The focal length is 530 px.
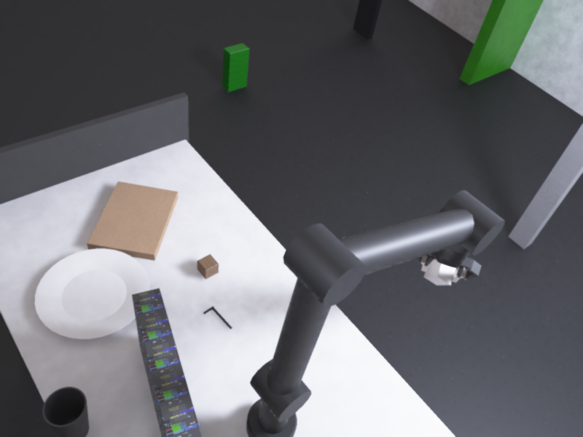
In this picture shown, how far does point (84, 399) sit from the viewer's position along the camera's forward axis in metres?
0.937

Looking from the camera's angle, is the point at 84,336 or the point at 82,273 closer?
the point at 84,336

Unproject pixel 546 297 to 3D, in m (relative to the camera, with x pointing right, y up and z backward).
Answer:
(1.127, -0.349, -2.357)

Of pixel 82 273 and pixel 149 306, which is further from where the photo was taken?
pixel 82 273

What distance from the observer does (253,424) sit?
3.340ft

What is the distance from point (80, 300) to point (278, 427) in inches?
20.72

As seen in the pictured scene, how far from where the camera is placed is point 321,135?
292.7cm

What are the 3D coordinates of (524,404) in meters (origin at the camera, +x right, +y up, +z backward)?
(0.868, -0.694, -1.993)

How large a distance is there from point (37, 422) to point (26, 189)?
0.833 meters

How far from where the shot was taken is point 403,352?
207.7 cm

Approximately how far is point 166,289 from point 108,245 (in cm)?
17.8

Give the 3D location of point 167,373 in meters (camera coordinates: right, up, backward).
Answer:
(-0.207, -0.260, -0.897)

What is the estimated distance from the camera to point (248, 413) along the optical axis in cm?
103.3

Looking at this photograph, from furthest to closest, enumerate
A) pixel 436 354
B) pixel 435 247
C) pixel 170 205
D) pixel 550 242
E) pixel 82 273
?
pixel 550 242 > pixel 436 354 > pixel 170 205 > pixel 82 273 > pixel 435 247

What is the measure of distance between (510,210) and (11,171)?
2.282m

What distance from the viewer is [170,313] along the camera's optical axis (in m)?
1.196

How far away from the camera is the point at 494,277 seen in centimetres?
239.4

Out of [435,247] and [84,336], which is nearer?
[435,247]

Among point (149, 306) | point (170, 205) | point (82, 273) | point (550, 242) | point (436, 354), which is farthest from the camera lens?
point (550, 242)

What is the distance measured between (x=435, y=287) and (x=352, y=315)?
16.48 inches

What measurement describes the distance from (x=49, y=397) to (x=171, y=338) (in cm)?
23.3

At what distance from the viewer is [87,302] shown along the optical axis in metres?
1.183

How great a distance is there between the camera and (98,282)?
4.008ft
